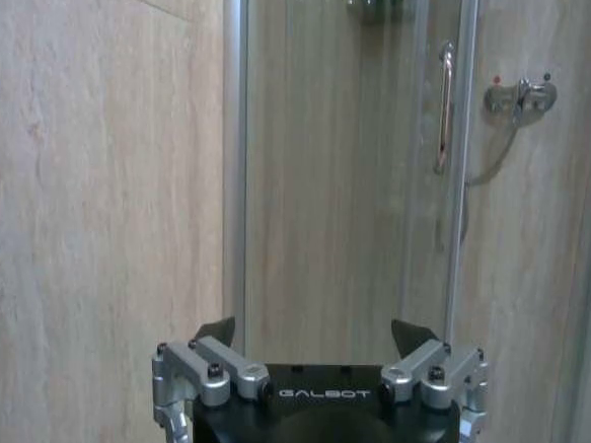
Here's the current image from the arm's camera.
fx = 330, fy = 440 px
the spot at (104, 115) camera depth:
488mm
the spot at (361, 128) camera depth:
590mm
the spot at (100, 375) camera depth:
526mm
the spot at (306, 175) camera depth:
651mm
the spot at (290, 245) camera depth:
681mm
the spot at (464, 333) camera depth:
1230mm
